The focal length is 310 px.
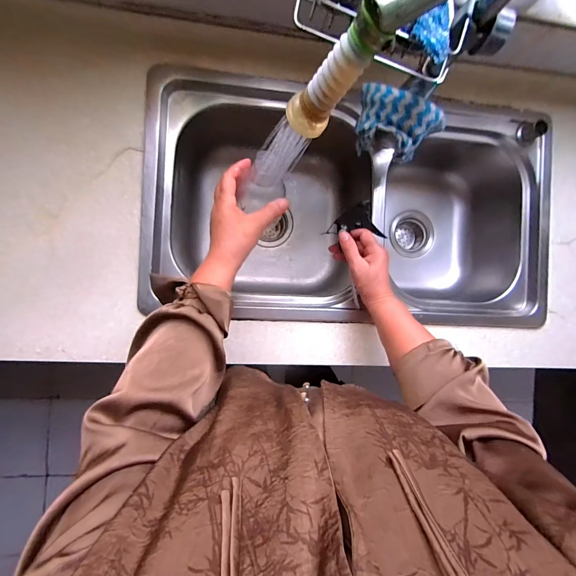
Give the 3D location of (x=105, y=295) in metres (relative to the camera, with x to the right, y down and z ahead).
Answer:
(-0.289, 0.013, 0.497)

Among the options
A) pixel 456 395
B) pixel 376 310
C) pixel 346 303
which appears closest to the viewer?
pixel 456 395

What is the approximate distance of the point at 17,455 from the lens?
1.48 meters

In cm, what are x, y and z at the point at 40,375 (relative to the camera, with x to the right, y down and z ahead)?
(-122.6, 43.5, 155.6)

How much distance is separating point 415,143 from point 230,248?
31.4 cm

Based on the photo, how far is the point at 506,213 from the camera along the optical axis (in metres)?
0.64

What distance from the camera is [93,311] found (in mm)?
495

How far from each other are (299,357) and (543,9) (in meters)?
0.65

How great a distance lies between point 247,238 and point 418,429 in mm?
269

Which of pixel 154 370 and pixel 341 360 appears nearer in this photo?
pixel 154 370

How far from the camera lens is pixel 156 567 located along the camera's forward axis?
177 mm

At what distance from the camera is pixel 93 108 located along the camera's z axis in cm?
48.8

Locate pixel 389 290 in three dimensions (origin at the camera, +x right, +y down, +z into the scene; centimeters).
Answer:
(15.8, 0.4, 48.1)

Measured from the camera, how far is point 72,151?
1.585 feet

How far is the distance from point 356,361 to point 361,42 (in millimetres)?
449

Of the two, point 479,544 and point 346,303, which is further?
point 346,303

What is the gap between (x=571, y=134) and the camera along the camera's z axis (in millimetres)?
599

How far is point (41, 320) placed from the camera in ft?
1.58

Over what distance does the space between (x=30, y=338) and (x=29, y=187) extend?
231 mm

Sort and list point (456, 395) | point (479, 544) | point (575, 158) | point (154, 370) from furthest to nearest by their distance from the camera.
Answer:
point (575, 158)
point (456, 395)
point (154, 370)
point (479, 544)

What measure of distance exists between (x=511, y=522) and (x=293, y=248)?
0.59 meters

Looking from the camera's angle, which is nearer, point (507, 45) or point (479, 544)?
point (479, 544)

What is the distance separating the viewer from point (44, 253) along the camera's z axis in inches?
19.08
